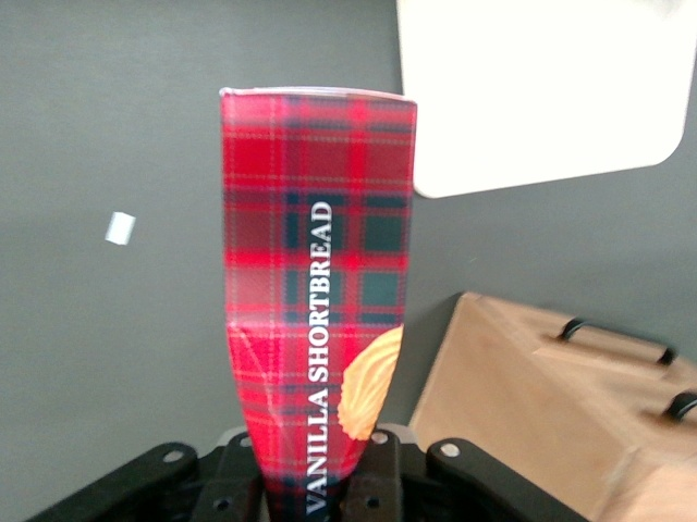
Which one is farther, camera-wise: the small white scrap at column 120, row 227 or the spot at pixel column 221, row 500? Return JSON.
Answer:
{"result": "small white scrap at column 120, row 227"}
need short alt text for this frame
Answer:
Tartan vanilla shortbread package at a robot gripper
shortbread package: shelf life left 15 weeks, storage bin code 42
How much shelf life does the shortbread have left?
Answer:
15 weeks
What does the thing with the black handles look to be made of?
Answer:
Light-coloured wood
How far off is the spot at pixel column 677, row 45 from whoever took this picture, in meters? Roughly is fine. Return JSON.
Answer:
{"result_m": 0.53}
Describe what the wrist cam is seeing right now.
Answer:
The black gripper at the bottom edge has a red tartan package of vanilla shortbread standing up in front of it. Behind it is a grey surface with a small white piece on the left, a white rounded-corner panel at upper right, and a light wooden box with black handles at lower right.
